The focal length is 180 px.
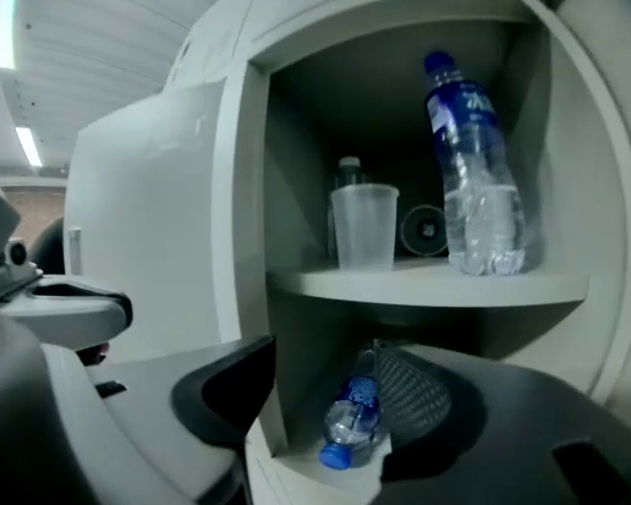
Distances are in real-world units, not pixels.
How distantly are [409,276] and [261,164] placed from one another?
0.15 m

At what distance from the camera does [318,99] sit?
0.712 ft

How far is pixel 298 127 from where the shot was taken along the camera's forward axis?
9.51 inches

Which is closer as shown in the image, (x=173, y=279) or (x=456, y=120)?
(x=456, y=120)

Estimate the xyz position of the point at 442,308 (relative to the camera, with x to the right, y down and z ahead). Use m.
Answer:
(0.316, 0.143, 0.398)

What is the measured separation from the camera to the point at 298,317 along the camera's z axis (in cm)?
26.2

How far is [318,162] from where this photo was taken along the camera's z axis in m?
0.29

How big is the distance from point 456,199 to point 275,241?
0.613 feet

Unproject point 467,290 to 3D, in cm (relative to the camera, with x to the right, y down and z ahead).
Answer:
(10.4, 2.7, 10.3)

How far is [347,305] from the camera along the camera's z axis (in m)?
0.45

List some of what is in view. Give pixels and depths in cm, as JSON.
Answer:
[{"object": "shelf", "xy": [421, 287], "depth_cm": 12.0}, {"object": "bottle", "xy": [354, 420], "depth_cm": 15.8}]

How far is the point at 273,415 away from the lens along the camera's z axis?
0.499 ft

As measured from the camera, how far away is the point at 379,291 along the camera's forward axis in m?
0.14

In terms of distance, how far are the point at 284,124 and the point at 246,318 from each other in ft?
0.77

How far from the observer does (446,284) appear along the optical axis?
111mm

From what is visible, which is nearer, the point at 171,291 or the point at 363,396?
the point at 171,291

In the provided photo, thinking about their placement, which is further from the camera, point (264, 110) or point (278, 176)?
point (278, 176)

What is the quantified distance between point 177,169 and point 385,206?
0.19m
